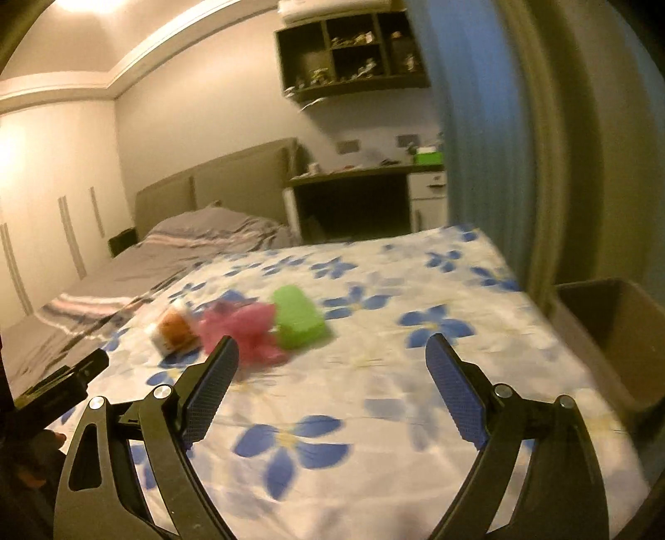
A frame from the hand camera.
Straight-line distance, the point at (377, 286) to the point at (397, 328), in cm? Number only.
12.2
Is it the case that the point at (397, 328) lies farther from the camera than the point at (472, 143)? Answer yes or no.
No.
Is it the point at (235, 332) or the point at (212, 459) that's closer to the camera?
point at (212, 459)
